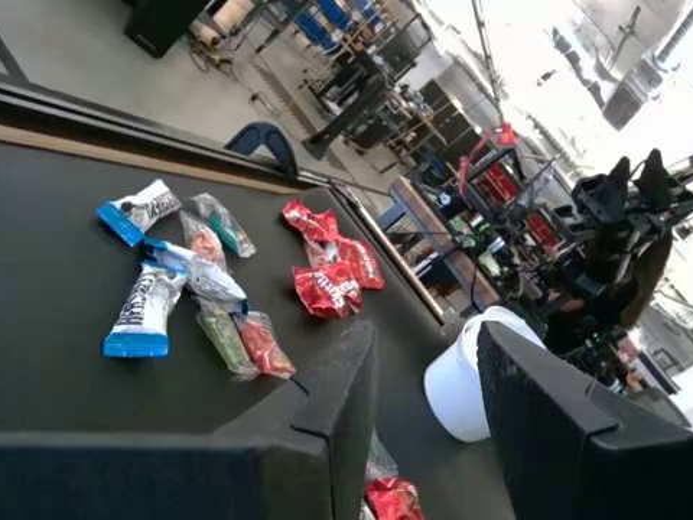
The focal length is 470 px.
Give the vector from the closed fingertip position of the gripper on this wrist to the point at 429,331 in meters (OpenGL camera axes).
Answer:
(0.113, -0.094, -0.629)

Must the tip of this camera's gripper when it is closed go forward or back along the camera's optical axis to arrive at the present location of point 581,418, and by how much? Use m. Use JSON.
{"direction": "back", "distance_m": 0.047}

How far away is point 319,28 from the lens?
4685 millimetres

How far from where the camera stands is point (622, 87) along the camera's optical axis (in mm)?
4012

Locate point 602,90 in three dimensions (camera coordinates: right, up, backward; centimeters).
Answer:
(245.0, 162.6, -425.1)

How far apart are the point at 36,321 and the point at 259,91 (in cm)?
448.0

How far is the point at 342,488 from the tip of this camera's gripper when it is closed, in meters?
0.05

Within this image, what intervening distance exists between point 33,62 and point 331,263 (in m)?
2.12

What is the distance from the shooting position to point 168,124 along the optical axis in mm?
2632

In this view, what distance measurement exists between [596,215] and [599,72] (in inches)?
179.48

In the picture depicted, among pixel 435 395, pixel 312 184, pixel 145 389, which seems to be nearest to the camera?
pixel 145 389

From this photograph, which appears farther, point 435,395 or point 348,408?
point 435,395

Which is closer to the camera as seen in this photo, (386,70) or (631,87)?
(631,87)

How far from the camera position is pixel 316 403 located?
67mm

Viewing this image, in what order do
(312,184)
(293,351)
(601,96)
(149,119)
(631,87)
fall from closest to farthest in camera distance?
1. (293,351)
2. (312,184)
3. (149,119)
4. (631,87)
5. (601,96)

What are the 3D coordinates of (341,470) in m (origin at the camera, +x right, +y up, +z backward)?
(-0.001, -0.028, -0.061)

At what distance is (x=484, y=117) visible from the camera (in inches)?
182.00

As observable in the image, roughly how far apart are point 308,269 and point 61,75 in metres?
2.19

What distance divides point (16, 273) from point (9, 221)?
1.56 inches

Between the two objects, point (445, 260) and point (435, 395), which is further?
point (445, 260)

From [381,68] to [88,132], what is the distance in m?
4.58

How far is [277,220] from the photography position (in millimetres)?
587

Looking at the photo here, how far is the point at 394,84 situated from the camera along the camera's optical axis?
462.2 centimetres

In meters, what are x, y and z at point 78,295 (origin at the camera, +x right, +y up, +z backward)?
(-0.156, -0.021, -0.287)

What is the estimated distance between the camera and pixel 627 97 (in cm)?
403.0

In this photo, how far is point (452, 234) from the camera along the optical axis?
1.89 m

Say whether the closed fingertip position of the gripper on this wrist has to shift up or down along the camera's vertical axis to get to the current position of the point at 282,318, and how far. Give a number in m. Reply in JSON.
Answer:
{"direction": "down", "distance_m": 0.034}
